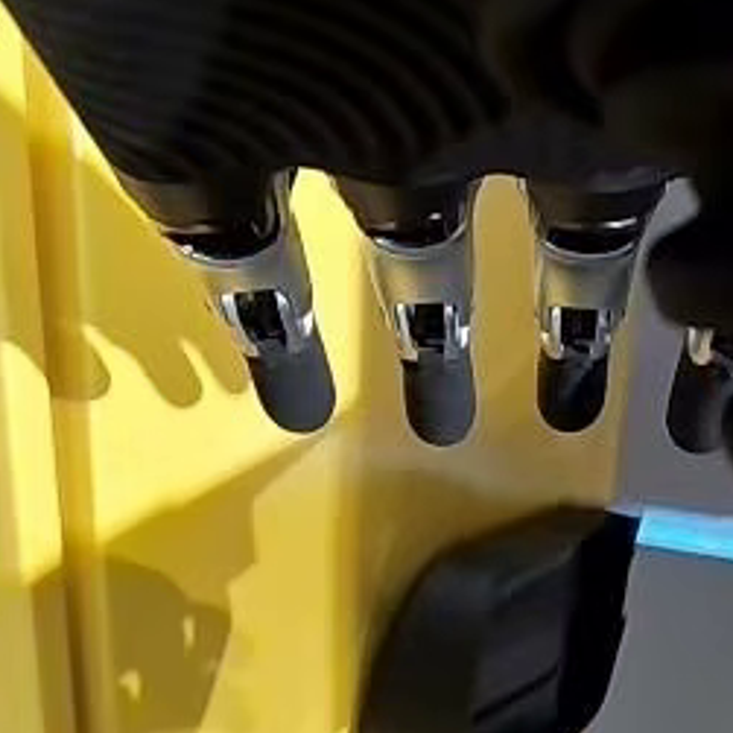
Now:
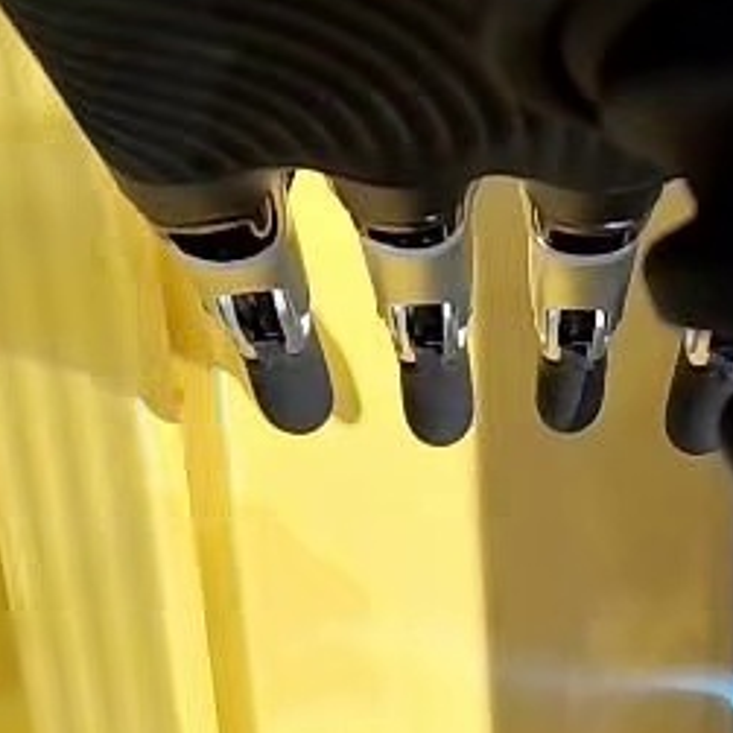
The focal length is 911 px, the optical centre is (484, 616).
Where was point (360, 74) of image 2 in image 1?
on the gripper
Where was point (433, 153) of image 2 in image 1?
on the gripper
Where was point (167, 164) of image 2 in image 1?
on the gripper
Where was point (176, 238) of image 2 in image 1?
on the gripper
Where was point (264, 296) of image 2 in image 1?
on the gripper
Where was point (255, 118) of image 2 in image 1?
on the gripper
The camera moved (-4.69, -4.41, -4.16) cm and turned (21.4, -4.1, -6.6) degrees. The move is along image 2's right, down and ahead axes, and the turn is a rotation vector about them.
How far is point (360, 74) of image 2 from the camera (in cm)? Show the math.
In image 1: it moves with the camera, so can't triangulate
Estimated depth ~ 7.5 cm
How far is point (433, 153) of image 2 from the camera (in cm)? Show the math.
In image 1: it moves with the camera, so can't triangulate
Estimated depth ~ 8.6 cm
